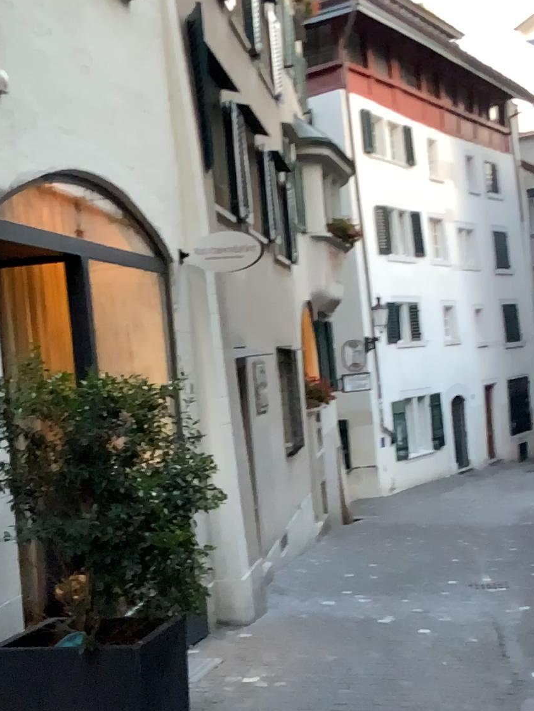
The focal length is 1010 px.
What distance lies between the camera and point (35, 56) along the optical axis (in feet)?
16.3

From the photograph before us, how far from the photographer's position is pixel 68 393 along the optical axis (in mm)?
3609

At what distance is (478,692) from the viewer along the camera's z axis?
4832 mm

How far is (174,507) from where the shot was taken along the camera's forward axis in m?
3.90

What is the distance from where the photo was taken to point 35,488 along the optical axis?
12.2 ft

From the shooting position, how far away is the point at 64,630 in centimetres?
377
